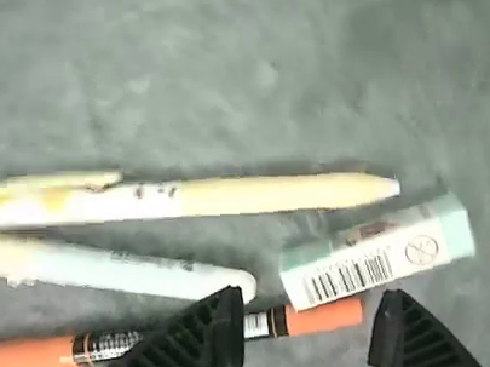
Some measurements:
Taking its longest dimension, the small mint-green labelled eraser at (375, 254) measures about 6.1 cm.
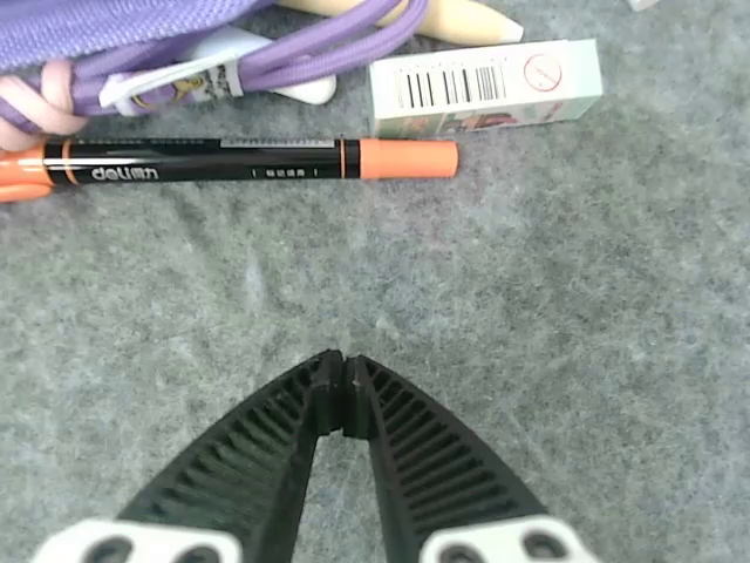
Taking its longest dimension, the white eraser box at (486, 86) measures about 6.2 cm.
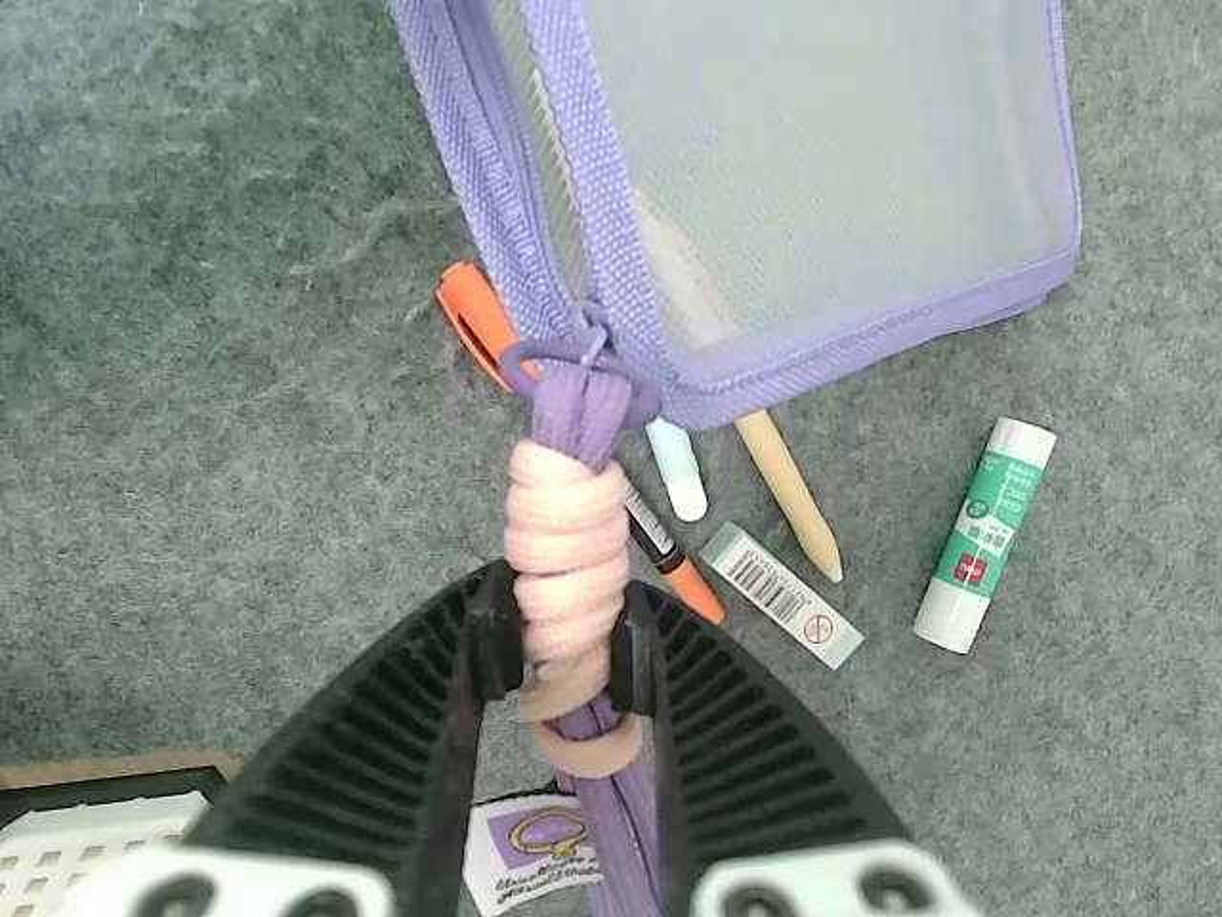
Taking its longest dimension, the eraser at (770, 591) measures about 6.1 cm.
